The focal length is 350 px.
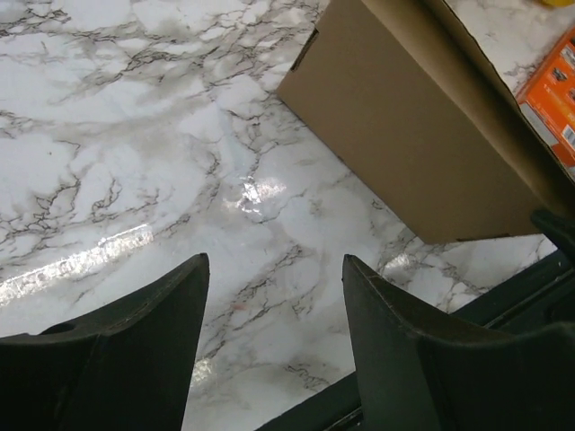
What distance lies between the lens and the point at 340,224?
314 mm

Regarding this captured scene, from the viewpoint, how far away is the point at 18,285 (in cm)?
23.6

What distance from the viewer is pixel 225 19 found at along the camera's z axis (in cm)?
31.1

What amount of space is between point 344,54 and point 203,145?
133mm

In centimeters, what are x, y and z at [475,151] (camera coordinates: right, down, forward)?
(11.4, -4.2, 21.4)

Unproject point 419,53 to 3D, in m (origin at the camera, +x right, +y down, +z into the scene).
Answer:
(0.070, -0.091, 0.190)

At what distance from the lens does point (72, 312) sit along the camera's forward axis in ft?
0.798

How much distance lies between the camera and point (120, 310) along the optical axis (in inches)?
3.44

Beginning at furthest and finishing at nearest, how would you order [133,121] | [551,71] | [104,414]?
[551,71], [133,121], [104,414]

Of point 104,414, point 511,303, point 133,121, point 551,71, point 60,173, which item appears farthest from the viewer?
point 551,71

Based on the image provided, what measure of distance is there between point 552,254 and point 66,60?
1.655ft

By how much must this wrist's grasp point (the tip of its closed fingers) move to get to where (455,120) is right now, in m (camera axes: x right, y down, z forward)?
(0.104, -0.077, 0.057)

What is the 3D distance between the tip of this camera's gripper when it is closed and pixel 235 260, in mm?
139

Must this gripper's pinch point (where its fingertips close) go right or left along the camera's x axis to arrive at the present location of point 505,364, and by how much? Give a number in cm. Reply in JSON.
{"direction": "right", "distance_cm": 3.3}

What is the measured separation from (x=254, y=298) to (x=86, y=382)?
223 mm

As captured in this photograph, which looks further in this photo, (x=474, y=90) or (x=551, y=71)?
(x=551, y=71)

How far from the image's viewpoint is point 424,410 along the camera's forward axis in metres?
0.065

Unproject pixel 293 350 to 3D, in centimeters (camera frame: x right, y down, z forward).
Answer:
(0.3, 10.6, 28.5)

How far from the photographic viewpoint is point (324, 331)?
29.5cm

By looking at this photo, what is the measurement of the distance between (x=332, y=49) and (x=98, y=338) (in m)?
0.211

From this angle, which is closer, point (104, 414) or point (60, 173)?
point (104, 414)

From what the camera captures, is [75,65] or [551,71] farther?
[551,71]

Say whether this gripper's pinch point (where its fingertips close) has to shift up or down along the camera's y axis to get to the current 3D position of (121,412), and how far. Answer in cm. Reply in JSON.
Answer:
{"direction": "down", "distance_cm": 2.3}

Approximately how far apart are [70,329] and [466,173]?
0.235 m

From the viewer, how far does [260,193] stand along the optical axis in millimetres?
297

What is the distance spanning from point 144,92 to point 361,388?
0.267 meters

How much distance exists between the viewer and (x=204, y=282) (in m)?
0.144
